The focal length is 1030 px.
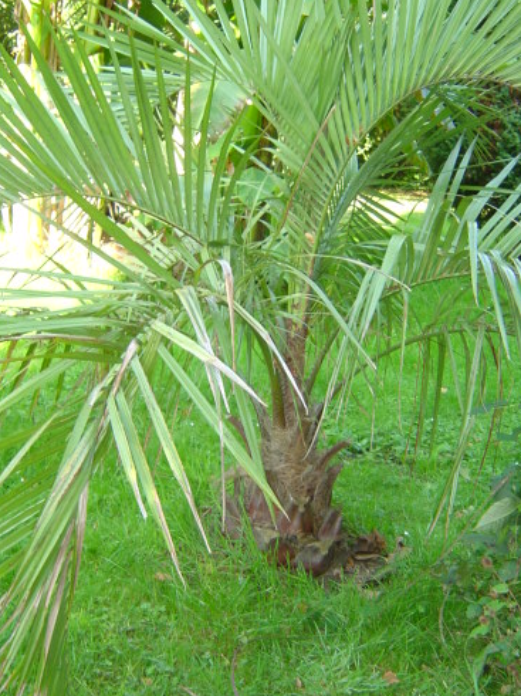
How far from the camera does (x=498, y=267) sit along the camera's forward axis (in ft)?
7.77

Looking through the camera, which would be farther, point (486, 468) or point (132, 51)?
point (486, 468)

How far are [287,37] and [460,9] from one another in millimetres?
609

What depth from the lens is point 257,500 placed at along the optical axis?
11.4 ft

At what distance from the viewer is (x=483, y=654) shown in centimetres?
273

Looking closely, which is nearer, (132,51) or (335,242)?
(132,51)

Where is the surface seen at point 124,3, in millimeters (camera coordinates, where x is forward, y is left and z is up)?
(8211, 1098, 2772)

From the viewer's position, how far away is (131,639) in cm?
316

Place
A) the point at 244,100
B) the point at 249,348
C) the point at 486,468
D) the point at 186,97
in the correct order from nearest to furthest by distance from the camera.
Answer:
the point at 186,97
the point at 249,348
the point at 244,100
the point at 486,468

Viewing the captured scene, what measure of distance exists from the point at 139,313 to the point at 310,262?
705mm

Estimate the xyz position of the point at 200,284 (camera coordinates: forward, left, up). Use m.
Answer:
(2.52, 0.15, 0.16)

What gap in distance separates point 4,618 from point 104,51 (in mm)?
5496

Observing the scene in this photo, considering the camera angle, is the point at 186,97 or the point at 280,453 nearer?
the point at 186,97

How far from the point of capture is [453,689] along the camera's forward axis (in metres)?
2.86

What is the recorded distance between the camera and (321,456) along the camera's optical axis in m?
3.45

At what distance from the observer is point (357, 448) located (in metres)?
4.88

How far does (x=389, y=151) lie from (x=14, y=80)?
3.69 feet

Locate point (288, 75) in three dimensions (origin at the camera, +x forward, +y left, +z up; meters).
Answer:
(2.81, -0.08, 0.75)

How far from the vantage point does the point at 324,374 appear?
543 cm

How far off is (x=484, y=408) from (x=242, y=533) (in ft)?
3.83

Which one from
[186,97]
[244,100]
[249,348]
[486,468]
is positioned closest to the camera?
[186,97]

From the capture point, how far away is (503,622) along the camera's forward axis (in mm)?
2835

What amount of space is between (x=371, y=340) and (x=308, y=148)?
182cm
